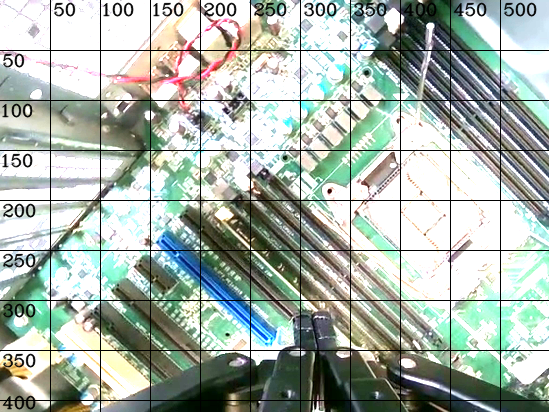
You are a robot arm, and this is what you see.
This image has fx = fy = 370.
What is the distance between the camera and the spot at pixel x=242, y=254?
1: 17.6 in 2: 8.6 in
2
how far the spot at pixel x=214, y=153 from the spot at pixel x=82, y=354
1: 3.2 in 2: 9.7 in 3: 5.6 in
3
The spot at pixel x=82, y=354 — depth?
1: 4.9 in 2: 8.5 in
2
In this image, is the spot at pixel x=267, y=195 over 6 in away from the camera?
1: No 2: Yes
2
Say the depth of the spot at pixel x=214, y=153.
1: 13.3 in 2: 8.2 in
2
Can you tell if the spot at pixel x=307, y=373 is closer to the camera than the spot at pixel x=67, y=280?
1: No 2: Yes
2
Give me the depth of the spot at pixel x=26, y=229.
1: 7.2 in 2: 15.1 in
1
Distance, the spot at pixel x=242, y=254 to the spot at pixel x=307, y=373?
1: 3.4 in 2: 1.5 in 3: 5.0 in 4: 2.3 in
3
